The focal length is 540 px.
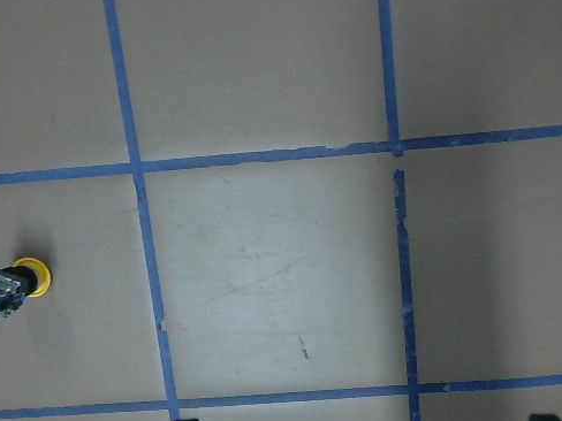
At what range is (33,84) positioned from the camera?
0.506m

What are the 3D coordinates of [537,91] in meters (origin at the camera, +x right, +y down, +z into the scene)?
(0.223, -0.104, 0.457)

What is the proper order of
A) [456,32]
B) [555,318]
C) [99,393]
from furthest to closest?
[99,393]
[555,318]
[456,32]

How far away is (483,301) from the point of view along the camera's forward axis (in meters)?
0.494

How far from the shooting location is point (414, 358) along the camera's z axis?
1.674ft

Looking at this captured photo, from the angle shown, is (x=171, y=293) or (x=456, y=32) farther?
(x=171, y=293)

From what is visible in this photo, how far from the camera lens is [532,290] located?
48.6 centimetres

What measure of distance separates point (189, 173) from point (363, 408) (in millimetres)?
285

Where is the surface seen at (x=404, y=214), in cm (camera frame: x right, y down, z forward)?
(11.4, 0.4, 48.8)

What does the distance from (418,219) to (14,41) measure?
15.47 inches

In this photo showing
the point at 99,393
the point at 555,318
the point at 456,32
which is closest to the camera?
the point at 456,32

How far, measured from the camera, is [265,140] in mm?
492

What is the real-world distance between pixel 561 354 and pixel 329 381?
22.5cm

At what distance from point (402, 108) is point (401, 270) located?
0.149m

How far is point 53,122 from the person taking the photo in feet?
1.675

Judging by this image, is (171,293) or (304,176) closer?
(304,176)

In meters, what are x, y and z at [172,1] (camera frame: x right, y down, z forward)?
(-0.093, -0.179, 0.479)

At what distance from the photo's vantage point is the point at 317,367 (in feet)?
1.716

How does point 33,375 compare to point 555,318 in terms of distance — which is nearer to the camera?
point 555,318

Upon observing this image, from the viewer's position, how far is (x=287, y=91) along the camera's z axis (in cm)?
48.2

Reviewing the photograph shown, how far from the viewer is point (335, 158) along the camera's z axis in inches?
19.17

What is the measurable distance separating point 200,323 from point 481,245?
0.278 meters

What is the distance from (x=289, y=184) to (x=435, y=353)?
0.216 metres
